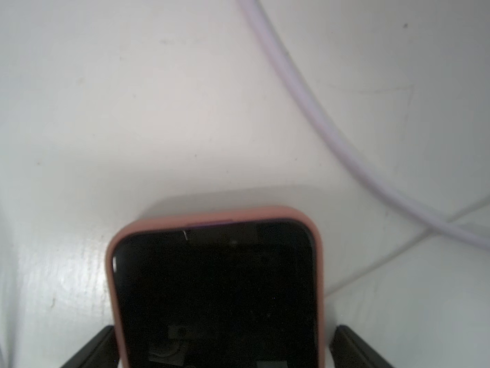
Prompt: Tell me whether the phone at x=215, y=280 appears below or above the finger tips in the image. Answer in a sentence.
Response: In the image, the phone at x=215, y=280 is above the finger tips.

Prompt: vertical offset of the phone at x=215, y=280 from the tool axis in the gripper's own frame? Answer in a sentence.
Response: In the tool frame, the up-or-down offset from the tool line to the phone is 2.7 centimeters up.

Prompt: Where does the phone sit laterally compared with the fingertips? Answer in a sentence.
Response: The sideways correction needed to align the end effector with the phone is 0.4 centimeters left.

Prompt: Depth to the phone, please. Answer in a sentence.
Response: In this image, the depth of the phone is roughly 8.5 centimeters.

